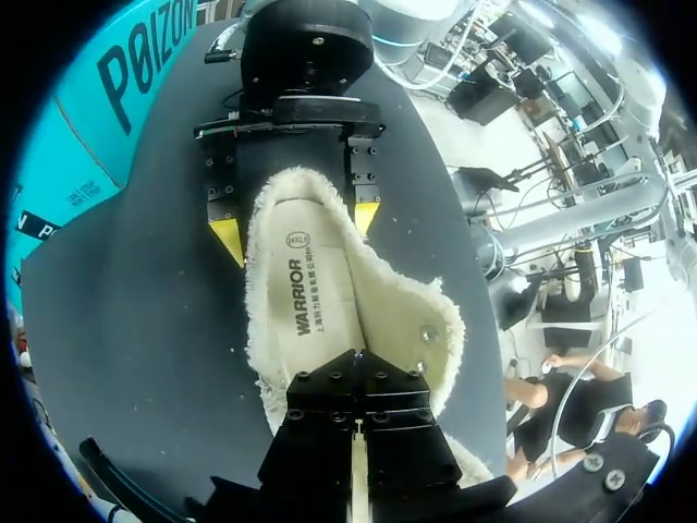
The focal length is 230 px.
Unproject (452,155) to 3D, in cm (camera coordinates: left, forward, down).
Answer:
(-70.2, 142.0, -82.9)

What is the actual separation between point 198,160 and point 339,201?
145 millimetres

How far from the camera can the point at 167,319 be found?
131 mm

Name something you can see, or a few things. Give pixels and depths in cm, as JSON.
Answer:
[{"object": "shoe", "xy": [317, 316], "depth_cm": 14.7}]

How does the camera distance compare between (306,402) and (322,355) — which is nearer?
(306,402)

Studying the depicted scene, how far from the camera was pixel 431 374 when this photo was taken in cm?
9.8

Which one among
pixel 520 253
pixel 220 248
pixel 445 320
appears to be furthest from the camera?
pixel 520 253

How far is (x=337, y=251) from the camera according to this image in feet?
0.508

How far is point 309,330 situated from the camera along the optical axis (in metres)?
0.144

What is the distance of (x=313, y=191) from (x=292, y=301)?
2.92 inches

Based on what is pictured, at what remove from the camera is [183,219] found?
14.7cm

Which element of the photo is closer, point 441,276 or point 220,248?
point 220,248

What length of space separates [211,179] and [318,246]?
0.087 metres

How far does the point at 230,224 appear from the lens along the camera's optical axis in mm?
128

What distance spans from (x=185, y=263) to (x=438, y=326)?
0.180 meters

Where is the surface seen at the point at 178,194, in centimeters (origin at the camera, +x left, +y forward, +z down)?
(15.4, 14.7, -6.5)

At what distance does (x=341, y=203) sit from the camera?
0.484 feet

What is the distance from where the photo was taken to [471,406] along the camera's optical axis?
0.226 meters
